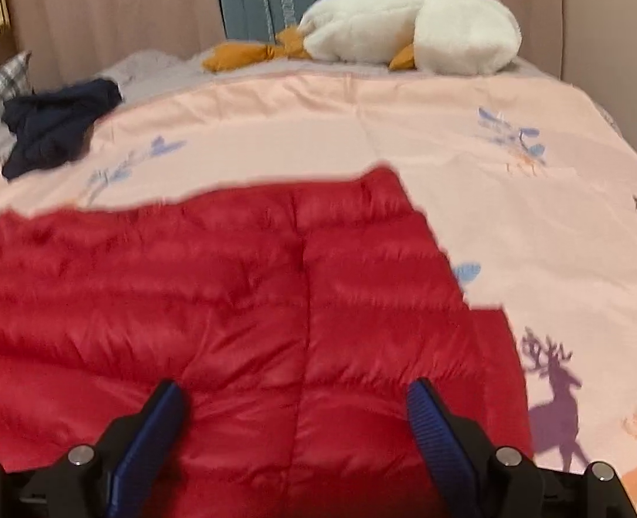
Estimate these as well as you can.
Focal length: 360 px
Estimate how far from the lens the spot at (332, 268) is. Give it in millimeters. 152 mm
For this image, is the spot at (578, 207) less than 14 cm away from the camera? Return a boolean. false
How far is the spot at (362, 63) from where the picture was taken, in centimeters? 68.7 cm
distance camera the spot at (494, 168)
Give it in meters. 0.369 m
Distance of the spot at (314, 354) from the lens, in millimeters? 116 mm
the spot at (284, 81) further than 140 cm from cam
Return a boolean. false
